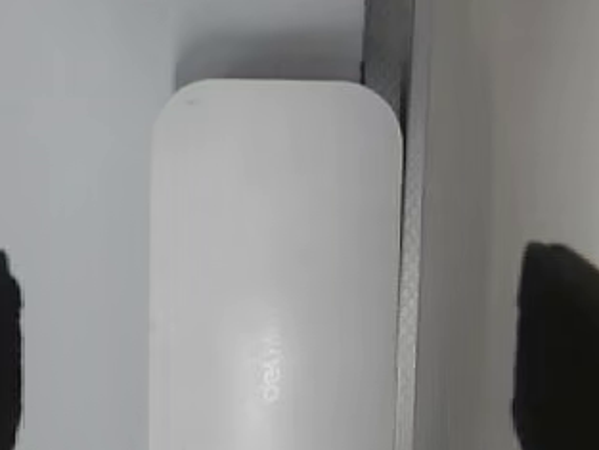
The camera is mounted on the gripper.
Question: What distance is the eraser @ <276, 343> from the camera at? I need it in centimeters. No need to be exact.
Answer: 25 cm

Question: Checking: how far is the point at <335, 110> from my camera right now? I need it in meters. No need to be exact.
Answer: 0.23 m

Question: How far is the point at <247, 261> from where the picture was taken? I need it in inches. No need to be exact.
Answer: 10 in

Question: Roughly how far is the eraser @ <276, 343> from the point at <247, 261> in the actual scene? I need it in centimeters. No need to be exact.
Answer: 2 cm

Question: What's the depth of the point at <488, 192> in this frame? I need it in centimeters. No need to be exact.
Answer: 27 cm

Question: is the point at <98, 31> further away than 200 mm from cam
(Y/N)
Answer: Y

